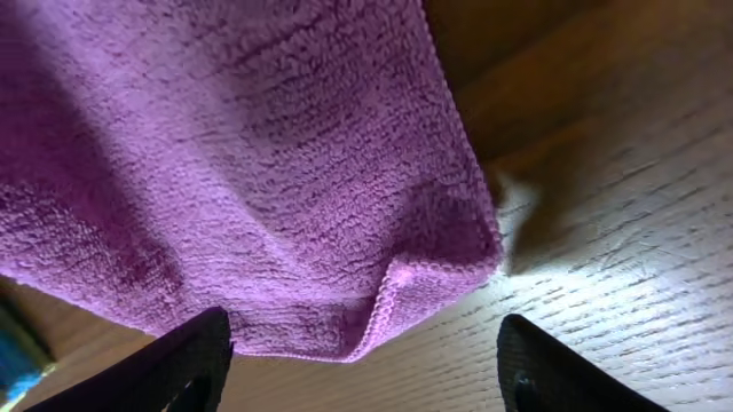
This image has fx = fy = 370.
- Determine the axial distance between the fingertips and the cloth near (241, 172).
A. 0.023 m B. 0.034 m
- B.
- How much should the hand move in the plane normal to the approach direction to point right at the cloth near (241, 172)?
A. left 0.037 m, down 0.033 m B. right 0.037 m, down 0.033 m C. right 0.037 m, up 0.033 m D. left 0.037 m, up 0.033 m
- D.
